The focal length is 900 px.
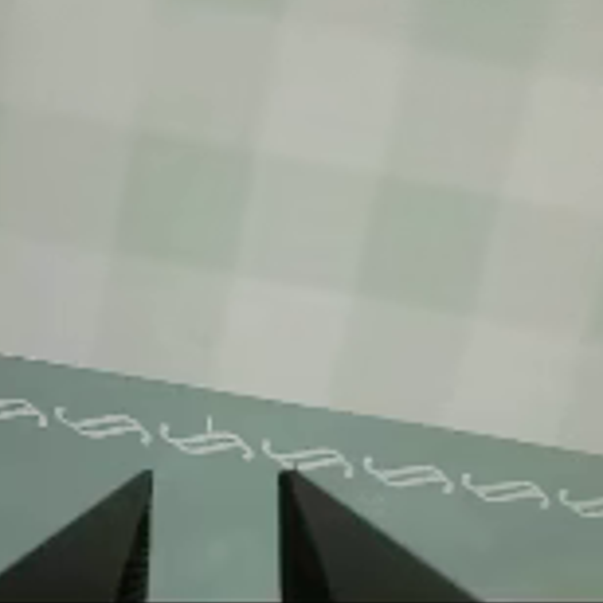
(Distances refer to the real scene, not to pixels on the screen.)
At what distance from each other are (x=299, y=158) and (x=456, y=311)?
7.2cm

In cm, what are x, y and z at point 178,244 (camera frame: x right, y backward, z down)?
(-4.0, -28.8, -1.8)

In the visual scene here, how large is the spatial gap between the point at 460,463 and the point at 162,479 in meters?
0.102

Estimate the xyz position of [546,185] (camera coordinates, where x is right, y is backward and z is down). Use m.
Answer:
(0.077, -0.297, -0.037)

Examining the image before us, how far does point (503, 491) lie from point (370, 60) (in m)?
0.151

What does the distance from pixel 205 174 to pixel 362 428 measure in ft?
0.330

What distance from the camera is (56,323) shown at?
0.289 m

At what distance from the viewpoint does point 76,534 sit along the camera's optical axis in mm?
152

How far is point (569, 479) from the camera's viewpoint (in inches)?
12.46

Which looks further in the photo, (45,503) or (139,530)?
(45,503)

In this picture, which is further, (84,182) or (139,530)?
(84,182)

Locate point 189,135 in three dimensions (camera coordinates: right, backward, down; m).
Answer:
(-0.035, -0.281, -0.052)

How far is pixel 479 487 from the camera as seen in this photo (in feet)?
1.032

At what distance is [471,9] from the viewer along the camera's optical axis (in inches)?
11.13

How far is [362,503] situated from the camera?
0.312m

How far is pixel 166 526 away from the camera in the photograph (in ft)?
1.012

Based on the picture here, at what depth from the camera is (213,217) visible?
287 mm

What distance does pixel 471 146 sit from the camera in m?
0.292

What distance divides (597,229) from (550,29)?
6.5 cm

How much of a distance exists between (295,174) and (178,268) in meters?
0.048

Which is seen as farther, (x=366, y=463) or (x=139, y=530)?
(x=366, y=463)
